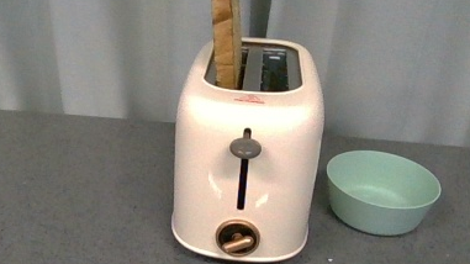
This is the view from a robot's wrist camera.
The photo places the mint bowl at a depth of 0.590 m.
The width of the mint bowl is 0.116 m.
